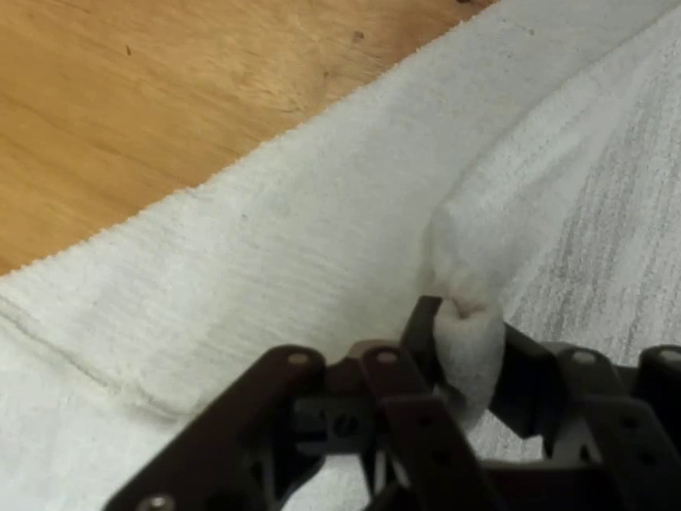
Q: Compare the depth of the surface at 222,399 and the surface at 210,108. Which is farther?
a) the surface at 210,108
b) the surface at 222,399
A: a
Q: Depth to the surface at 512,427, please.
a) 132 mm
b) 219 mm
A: a
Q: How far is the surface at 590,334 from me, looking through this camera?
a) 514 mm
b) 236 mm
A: b
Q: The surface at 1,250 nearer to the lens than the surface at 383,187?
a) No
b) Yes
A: a
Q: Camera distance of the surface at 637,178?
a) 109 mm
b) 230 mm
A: b
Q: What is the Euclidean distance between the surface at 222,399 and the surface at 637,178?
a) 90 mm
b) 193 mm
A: b
